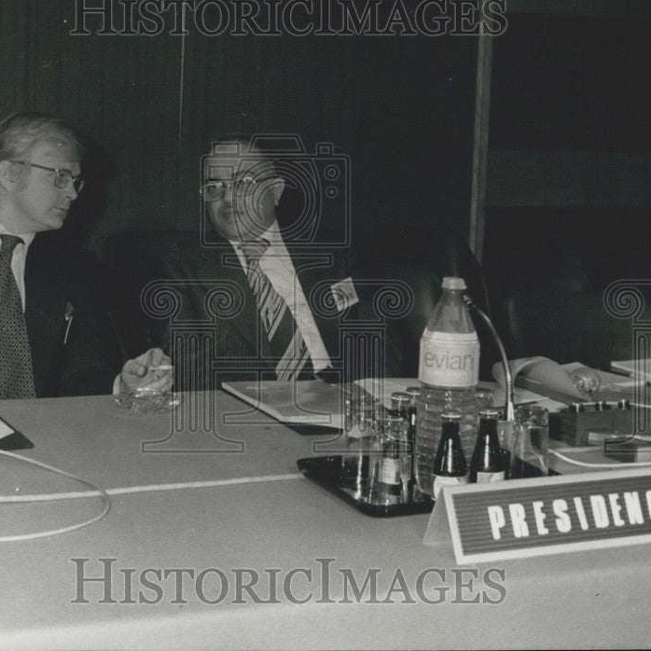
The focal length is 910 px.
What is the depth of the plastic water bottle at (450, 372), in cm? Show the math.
Opposite edges: (442, 279), (431, 494)
Real size: about 28.0 cm
Size in the image = sqrt((442 - 431)^2 + (494 - 279)^2) = 215 px
Distance = focal length * real size / size in the image = 910 * 28.0 / 215 = 118.5 cm
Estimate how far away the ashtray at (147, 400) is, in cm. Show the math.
Opposite edges: (115, 403), (180, 399)
Real size: about 11.2 cm
Size in the image = sqrt((180 - 115)^2 + (403 - 399)^2) = 65 px
Distance = focal length * real size / size in the image = 910 * 11.2 / 65 = 156.8 cm
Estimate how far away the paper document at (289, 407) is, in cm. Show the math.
Opposite edges: (221, 388), (342, 398)
Real size: about 21.2 cm
Size in the image = sqrt((342 - 221)^2 + (398 - 388)^2) = 121 px
Distance = focal length * real size / size in the image = 910 * 21.2 / 121 = 159.4 cm
